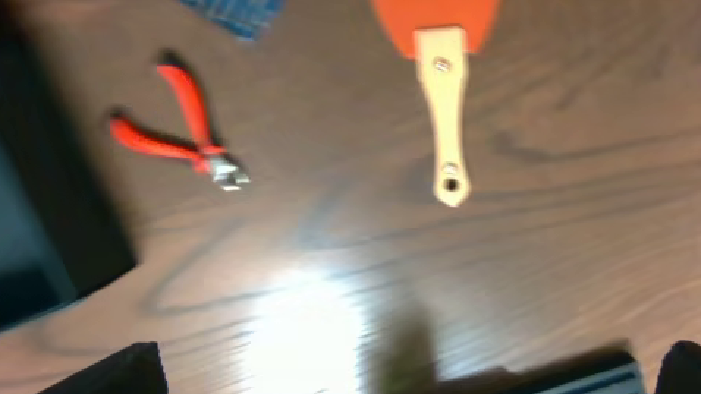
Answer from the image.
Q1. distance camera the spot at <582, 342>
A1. 0.375 metres from the camera.

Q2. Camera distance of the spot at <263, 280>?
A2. That's 0.383 metres.

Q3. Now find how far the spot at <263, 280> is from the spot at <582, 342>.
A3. I get 0.266 metres.

